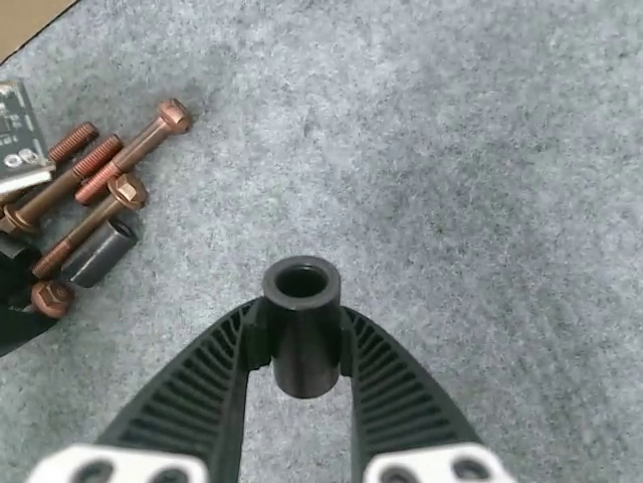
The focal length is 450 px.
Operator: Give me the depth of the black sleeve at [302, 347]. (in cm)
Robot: 11.6 cm.
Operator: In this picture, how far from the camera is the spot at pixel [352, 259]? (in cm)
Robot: 21.5 cm.
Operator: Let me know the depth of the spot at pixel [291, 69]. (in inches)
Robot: 9.2 in.
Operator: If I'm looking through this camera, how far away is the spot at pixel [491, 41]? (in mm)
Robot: 217 mm.
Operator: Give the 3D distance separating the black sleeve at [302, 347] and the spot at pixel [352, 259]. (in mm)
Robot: 103 mm.
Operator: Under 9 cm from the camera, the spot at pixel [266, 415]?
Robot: No.
